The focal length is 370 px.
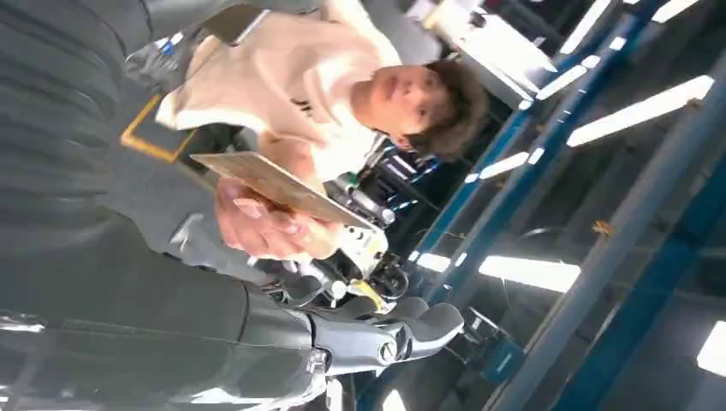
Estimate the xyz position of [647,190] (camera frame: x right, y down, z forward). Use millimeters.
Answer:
(1862, -119, 2403)

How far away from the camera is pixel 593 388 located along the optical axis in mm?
2345

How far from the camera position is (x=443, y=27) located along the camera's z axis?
2.97m

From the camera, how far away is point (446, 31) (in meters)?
2.98

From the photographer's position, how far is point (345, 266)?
6.824 feet

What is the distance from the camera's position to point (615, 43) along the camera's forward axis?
183.58 inches

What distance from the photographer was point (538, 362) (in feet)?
7.18

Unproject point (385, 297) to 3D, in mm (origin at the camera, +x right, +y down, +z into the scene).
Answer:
(136, 539, 2250)

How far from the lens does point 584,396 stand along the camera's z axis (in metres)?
2.34

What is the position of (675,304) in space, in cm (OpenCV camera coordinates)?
(196.1, 60.1, 230.1)

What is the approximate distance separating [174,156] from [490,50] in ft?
19.70

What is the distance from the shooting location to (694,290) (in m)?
2.25

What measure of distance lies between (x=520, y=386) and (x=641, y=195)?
1470 millimetres

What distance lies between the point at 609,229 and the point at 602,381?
0.97 metres

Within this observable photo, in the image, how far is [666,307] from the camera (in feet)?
7.67
